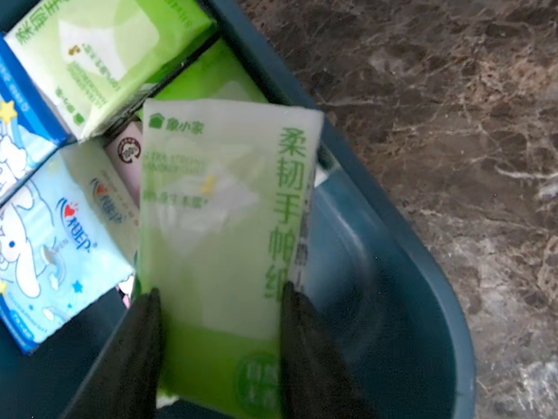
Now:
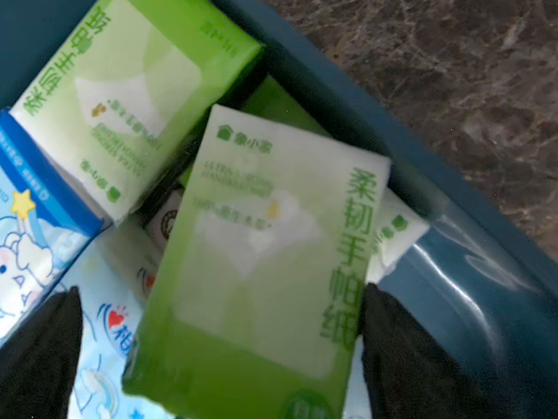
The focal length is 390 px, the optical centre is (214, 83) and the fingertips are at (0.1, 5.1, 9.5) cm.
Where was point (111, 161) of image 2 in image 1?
[79, 93]
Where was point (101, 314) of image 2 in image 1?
[59, 206]
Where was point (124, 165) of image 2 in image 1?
[89, 97]
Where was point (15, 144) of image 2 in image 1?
[6, 63]
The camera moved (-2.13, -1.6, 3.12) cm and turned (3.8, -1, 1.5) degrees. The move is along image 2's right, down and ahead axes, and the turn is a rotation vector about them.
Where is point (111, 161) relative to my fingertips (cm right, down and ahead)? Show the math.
Same point in image 1: (79, 93)
Lens distortion: small, but non-square pixels can throw off triangulation
Estimated depth ≈ 12.1 cm
Right of the camera = (x - centre x) · depth / focal length = (111 - 214) · 12.1 / 390 = -3.2 cm
Down from the camera = (y - centre y) · depth / focal length = (161 - 83) · 12.1 / 390 = 2.4 cm
From the fingertips = (right, down, depth) - fingertips = (-3.2, 2.4, 12.1) - (0.1, 5.1, 9.5) = (-3.3, -2.7, 2.6) cm
Between the fingers? no
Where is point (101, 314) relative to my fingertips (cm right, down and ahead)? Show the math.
Same point in image 1: (59, 206)
Lens distortion: small, but non-square pixels can throw off triangulation
Estimated depth ≈ 11.8 cm
Right of the camera ≈ -3.4 cm
Down from the camera ≈ 6.5 cm
From the fingertips = (right, down, depth) - fingertips = (-3.4, 6.5, 11.8) - (0.1, 5.1, 9.5) = (-3.5, 1.4, 2.3) cm
Between the fingers? no
